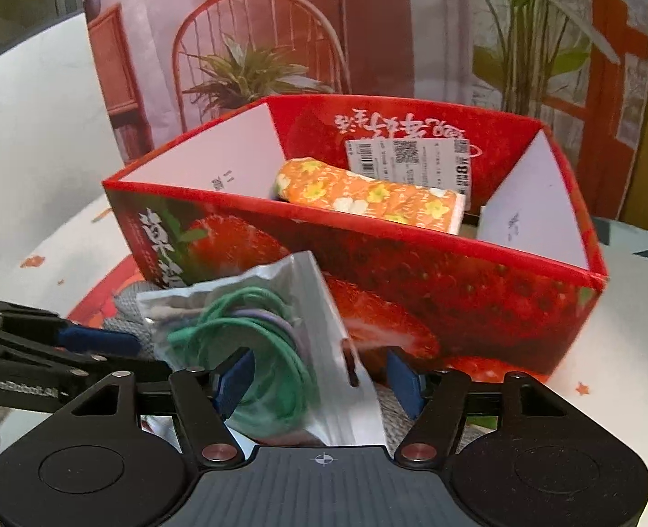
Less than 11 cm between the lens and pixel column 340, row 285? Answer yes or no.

No

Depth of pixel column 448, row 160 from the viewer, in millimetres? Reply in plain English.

Pixel column 448, row 160 is at a depth of 298 mm.

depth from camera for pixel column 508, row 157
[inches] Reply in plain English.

The depth of pixel column 508, row 157 is 10.5 in.

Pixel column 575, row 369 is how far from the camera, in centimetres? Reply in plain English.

The camera sees pixel column 575, row 369 at a depth of 18.8 cm.

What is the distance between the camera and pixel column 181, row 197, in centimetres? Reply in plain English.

Pixel column 181, row 197 has a depth from the camera of 16.6 cm.

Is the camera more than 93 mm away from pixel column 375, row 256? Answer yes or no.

Yes

